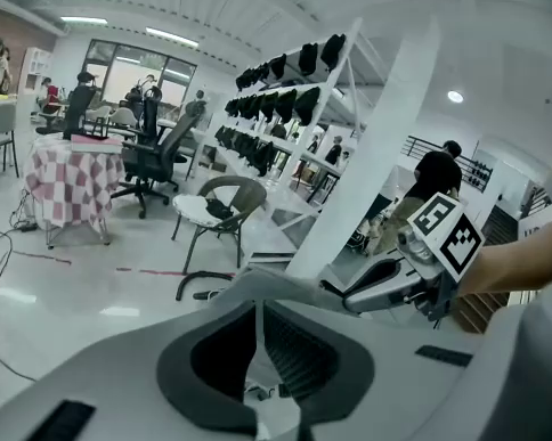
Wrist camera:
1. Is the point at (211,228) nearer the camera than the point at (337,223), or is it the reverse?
The point at (211,228).
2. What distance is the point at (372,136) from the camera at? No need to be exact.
109 centimeters.
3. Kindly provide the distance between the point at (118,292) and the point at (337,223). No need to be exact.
152 centimeters.
